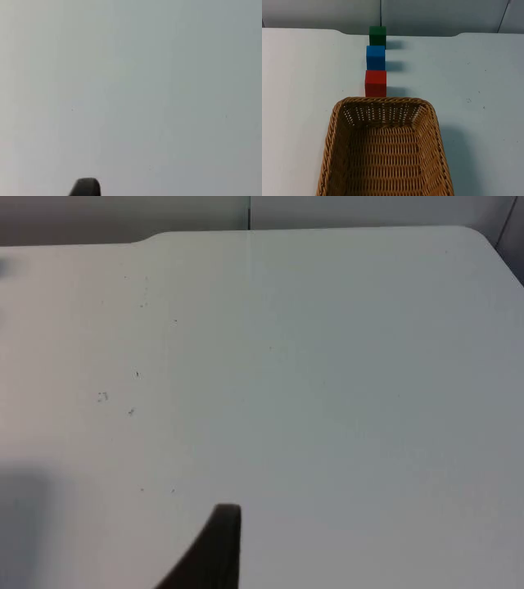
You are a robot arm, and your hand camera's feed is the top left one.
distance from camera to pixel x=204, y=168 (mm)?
453 mm

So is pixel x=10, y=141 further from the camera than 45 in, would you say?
Nope

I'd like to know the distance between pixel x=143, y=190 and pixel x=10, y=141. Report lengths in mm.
151 mm

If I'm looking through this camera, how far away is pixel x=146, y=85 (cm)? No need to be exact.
52 cm

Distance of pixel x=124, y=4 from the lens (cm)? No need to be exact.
62 cm

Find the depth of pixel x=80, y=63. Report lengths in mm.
550 mm

